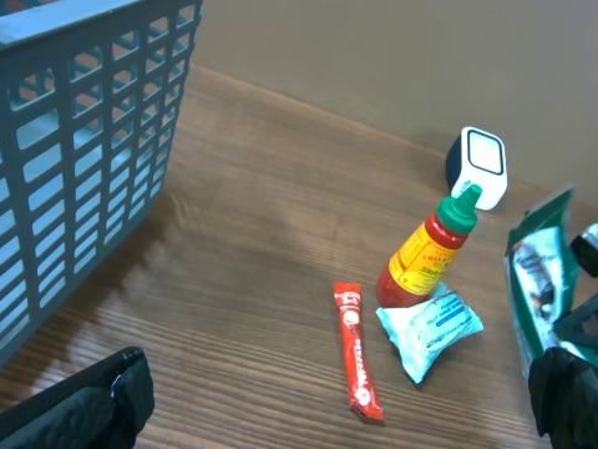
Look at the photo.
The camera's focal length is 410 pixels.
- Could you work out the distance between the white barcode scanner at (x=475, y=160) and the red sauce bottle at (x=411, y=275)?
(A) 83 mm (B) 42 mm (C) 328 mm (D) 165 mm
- C
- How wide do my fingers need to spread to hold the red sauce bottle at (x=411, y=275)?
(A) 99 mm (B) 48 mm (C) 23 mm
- B
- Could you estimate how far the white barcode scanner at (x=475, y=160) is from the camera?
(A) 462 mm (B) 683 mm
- B
